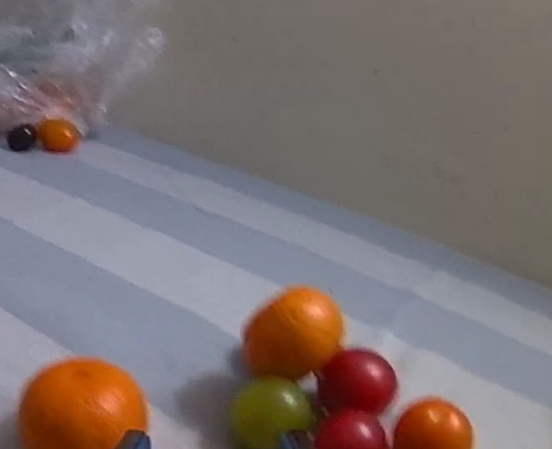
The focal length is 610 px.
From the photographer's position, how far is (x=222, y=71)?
0.519 m

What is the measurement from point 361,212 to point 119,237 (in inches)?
8.53

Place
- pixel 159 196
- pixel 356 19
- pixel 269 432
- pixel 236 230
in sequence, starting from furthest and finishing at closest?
pixel 356 19
pixel 159 196
pixel 236 230
pixel 269 432

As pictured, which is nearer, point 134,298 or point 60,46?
point 134,298

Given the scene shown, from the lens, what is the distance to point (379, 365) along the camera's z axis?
0.219m

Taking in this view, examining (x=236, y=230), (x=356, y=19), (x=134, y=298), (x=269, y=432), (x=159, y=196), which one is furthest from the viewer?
(x=356, y=19)

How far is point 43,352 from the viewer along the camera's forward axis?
0.229 meters

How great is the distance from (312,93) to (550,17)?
0.195m

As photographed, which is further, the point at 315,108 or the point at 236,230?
the point at 315,108

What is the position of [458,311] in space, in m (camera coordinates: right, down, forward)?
(0.103, 0.047, 0.338)

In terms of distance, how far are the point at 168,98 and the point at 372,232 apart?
228 mm

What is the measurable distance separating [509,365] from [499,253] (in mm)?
173

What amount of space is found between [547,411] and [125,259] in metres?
0.222

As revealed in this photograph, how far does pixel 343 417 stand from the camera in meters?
0.192

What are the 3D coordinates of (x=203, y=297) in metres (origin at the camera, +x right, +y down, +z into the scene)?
(-0.034, 0.034, 0.293)

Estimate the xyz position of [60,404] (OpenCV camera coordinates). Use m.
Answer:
(-0.061, 0.051, 0.165)

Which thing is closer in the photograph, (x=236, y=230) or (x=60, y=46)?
(x=236, y=230)

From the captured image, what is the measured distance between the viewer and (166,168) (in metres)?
0.490

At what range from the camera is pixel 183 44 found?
0.529 metres

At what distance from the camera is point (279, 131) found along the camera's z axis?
19.99 inches

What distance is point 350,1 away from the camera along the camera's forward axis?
0.453 metres

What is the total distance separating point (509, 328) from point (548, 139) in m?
0.154

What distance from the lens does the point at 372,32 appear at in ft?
1.480
